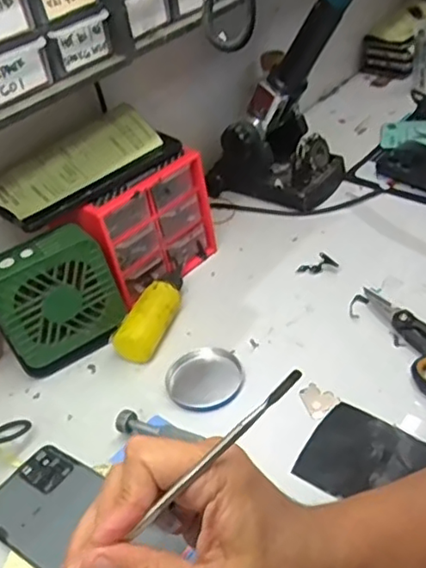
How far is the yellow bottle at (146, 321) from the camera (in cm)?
56.9
